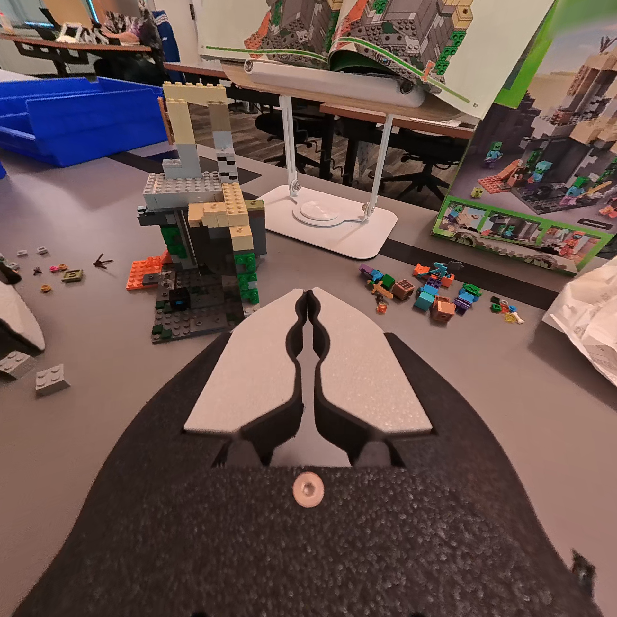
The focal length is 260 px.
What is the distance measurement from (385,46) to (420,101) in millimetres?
58

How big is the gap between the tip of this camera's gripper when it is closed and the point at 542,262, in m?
0.376

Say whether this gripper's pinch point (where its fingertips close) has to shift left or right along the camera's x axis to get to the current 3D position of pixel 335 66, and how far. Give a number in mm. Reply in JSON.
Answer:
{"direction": "right", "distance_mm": 28}

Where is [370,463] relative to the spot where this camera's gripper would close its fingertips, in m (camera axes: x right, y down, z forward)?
(0.013, 0.042, -0.087)

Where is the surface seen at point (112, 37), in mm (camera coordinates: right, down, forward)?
(-1808, -2504, 2394)

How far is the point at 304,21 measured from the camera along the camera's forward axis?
26.7cm

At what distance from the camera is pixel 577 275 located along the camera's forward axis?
0.348 meters

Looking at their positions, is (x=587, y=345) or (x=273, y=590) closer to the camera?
(x=273, y=590)

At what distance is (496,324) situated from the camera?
0.891ft

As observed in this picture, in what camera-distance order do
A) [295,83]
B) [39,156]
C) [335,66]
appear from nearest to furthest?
[335,66] → [295,83] → [39,156]

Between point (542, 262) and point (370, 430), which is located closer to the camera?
point (370, 430)

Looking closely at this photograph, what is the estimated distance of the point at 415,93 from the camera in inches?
9.60

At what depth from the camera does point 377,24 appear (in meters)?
0.218

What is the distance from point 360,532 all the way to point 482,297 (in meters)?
0.327

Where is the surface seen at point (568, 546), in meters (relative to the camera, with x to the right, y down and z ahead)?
(0.150, 0.137, 0.149)

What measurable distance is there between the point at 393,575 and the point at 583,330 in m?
0.308

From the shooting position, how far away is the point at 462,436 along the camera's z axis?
6.2 centimetres

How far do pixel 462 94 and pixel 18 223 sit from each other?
1.784 ft

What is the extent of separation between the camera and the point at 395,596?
0.038 m

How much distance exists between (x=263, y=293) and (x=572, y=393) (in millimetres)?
294

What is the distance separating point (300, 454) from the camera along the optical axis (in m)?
0.174

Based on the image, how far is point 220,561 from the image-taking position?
0.135 ft

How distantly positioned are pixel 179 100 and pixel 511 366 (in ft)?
1.194

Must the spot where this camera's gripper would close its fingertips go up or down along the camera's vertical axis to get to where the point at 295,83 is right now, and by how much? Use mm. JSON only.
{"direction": "up", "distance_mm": 244}

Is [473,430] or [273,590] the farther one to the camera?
[473,430]

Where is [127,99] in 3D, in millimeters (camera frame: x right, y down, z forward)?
(-374, -432, 534)

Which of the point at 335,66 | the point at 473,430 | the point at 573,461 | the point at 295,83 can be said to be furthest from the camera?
the point at 295,83
